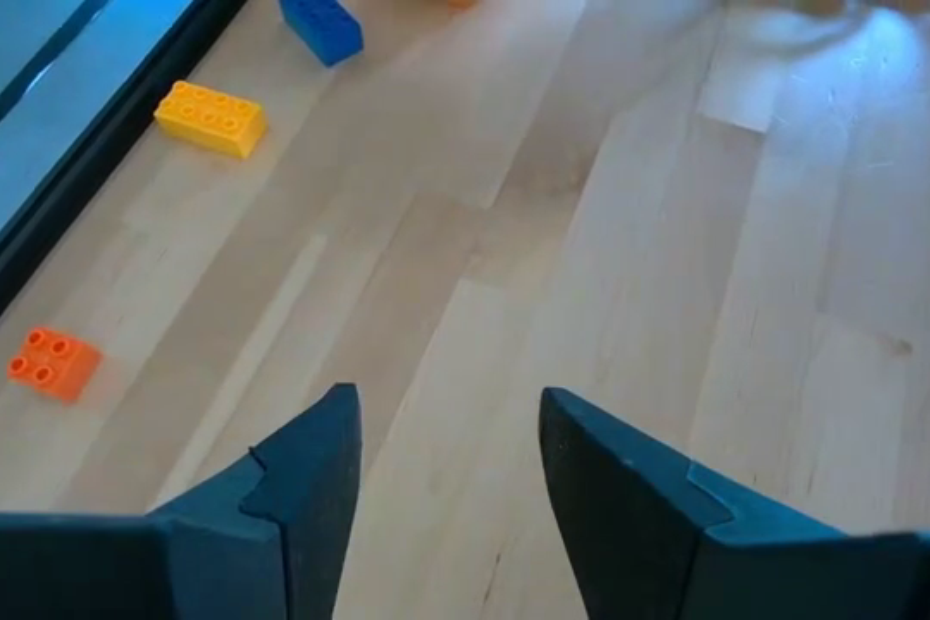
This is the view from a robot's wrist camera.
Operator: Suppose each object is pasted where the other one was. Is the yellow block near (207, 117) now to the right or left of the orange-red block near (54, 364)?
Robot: left
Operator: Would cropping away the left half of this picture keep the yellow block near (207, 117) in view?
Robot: no
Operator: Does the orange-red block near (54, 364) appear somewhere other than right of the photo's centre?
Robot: yes
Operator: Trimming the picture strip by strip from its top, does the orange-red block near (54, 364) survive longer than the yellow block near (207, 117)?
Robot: yes
